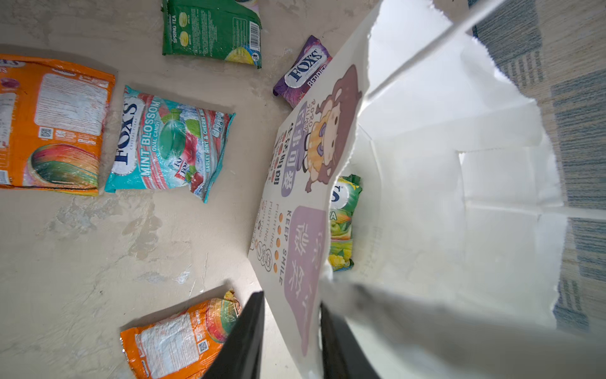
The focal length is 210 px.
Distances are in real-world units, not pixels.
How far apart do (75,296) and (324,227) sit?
1.186 ft

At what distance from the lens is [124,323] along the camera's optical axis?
0.290 meters

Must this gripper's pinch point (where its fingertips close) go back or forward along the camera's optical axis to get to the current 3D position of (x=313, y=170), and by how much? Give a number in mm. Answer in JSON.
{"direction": "forward", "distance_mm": 49}

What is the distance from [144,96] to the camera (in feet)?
0.932

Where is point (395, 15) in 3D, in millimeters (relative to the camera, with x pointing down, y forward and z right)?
(-84, 113, 56)

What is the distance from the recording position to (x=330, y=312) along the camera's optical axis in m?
0.078

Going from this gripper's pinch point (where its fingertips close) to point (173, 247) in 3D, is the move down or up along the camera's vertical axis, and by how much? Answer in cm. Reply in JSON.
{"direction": "down", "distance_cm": 3.7}

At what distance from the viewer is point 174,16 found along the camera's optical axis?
0.987ft

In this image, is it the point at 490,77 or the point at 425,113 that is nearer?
the point at 490,77

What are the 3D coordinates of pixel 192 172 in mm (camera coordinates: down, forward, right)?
(-14, 288, -134)

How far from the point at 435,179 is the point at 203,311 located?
0.333 m

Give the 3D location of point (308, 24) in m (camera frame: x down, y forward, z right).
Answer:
(-0.278, 0.396, 0.032)

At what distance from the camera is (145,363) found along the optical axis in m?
0.277

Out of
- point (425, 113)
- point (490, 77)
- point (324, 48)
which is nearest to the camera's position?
point (490, 77)

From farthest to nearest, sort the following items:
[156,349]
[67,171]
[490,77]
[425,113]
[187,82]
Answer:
[187,82] > [156,349] > [67,171] > [425,113] > [490,77]

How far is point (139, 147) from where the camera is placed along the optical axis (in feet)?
0.875

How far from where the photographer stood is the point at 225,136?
0.321m

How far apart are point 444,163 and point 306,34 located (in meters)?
0.331

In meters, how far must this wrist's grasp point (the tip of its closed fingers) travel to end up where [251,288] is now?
0.277

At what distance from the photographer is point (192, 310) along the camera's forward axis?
0.990 feet

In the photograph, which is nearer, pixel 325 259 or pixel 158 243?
pixel 325 259

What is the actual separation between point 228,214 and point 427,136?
28.0cm

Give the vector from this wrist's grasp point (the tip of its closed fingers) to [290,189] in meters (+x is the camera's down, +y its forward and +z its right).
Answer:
(-0.046, 0.088, 0.000)

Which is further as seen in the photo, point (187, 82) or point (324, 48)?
point (324, 48)

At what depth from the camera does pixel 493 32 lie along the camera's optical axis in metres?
0.545

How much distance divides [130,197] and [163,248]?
81 millimetres

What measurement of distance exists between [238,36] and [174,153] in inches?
7.66
